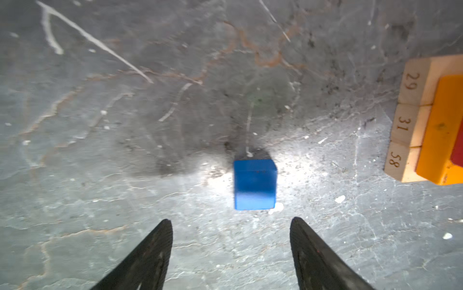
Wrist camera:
Operator: In the wrist-mounted camera's picture, how far above or below the tool's aim does the blue cube appear?
Robot: up 12 millimeters
Operator: Along the tool's pointing axis, how far past the tip is the blue cube?
Robot: 23 millimeters
Operator: How far must I translate sideways so my jaws align with the blue cube?
Robot: right 17 millimeters
